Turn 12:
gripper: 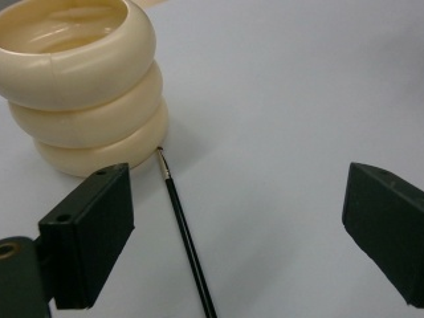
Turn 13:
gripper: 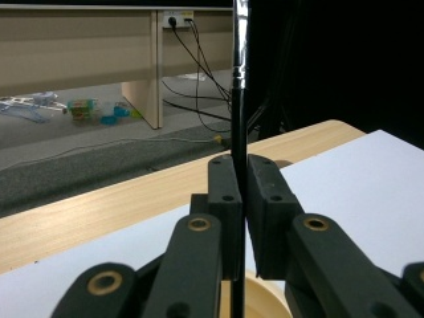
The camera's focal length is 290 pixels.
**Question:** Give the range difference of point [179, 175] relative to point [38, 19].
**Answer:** -75.5 cm

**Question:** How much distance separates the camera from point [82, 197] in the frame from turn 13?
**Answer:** 37.2 cm

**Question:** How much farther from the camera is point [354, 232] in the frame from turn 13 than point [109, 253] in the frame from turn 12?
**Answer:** 25.4 cm

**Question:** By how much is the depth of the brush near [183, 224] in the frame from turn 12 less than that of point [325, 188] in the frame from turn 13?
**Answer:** 20.6 cm

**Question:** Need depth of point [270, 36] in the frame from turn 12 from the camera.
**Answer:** 34.4 cm

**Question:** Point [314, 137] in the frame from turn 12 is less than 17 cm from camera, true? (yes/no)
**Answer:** no

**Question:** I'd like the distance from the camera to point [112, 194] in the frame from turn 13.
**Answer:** 38.1 cm

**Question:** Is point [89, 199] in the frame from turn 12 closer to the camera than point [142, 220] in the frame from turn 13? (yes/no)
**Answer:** yes

